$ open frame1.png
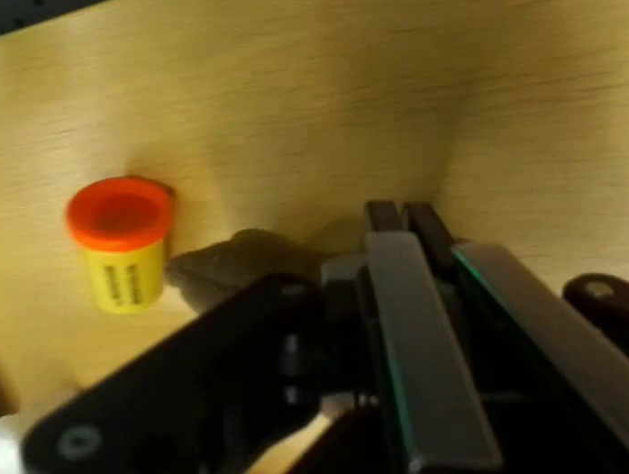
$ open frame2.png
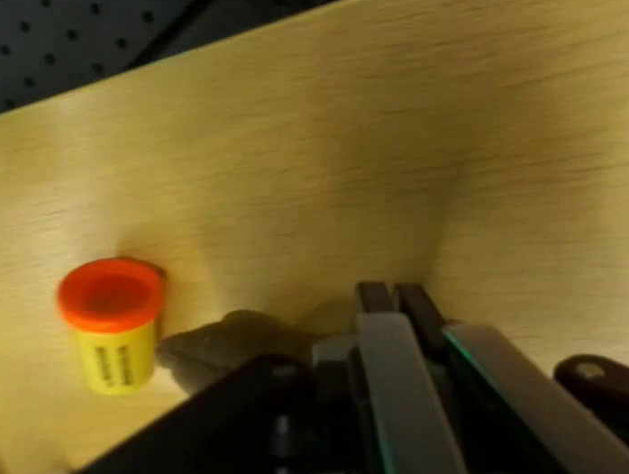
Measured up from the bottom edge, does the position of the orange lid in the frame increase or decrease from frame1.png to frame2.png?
decrease
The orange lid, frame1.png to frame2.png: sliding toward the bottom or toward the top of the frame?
toward the bottom
